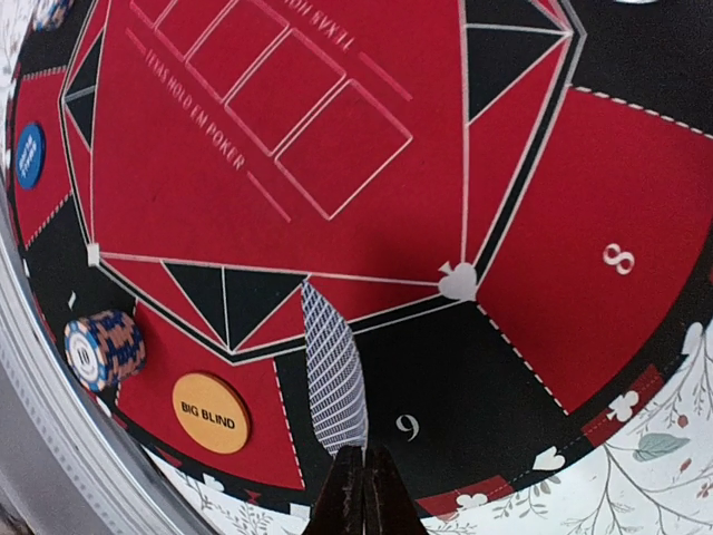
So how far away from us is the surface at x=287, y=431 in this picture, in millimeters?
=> 171
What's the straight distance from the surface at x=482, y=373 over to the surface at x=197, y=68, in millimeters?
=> 186
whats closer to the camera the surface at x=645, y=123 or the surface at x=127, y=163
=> surface at x=645, y=123
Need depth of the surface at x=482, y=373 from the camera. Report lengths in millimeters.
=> 142
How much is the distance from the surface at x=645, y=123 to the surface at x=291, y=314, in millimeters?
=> 165
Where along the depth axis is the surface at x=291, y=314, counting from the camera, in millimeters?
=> 159
